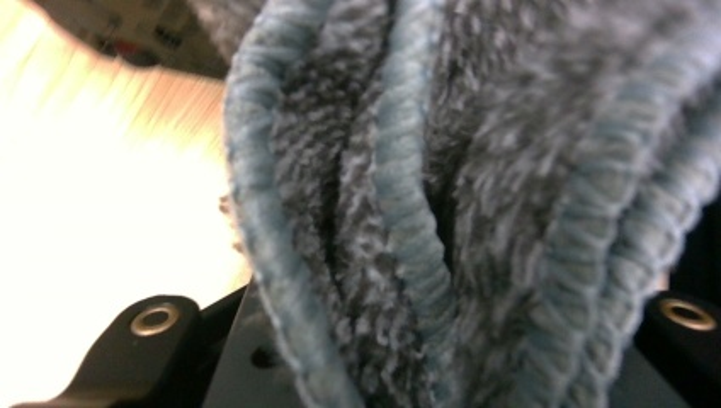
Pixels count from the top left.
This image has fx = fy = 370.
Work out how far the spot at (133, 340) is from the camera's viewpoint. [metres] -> 0.060 metres.
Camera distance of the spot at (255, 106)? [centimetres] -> 6.2 centimetres.
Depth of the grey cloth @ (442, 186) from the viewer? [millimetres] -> 72 millimetres.
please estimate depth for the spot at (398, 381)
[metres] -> 0.062 metres.
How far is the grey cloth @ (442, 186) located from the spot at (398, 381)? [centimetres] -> 3.6 centimetres.
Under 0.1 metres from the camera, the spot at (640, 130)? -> Yes.
